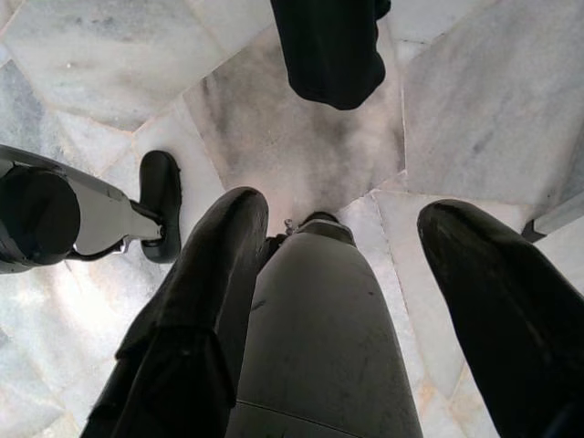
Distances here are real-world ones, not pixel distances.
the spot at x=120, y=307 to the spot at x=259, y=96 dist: 450 millimeters
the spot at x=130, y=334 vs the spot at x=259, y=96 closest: the spot at x=130, y=334
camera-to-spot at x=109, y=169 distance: 644 millimeters
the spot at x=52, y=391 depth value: 713 millimeters
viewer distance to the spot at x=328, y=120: 599 millimeters
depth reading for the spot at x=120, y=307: 675 millimeters
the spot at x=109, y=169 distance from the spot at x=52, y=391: 447 millimeters
